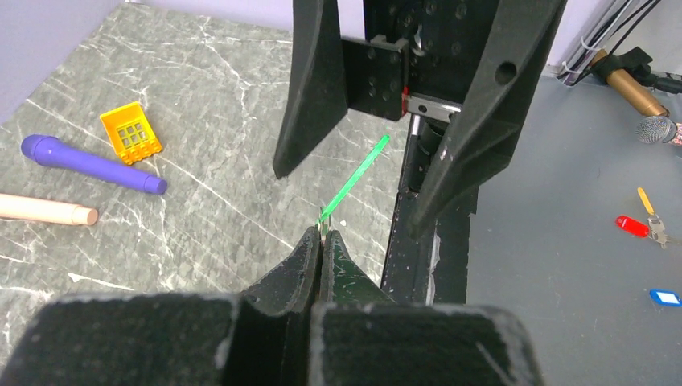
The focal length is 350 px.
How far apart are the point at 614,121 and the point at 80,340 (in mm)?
848

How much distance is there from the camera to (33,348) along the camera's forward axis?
3.3 cm

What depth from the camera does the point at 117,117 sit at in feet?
1.94

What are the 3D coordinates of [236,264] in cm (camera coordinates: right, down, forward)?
(-14.8, 10.0, 49.8)

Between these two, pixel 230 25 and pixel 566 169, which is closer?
pixel 566 169

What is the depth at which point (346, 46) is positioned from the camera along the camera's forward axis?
20.9 centimetres

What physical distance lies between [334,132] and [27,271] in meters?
0.50

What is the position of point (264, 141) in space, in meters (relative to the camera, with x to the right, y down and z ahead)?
(-0.133, -0.093, 0.608)

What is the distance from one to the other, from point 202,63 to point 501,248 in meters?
0.65

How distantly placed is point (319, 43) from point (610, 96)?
761 mm

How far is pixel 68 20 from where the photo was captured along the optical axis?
2.239 feet

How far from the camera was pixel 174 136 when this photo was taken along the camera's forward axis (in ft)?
1.99

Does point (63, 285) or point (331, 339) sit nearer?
point (331, 339)

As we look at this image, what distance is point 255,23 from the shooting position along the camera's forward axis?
80.7 centimetres

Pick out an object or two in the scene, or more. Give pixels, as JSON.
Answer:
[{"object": "key", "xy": [354, 178]}]

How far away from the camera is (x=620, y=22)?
602mm

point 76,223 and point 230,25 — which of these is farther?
point 230,25

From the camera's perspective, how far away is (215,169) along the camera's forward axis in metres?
0.58
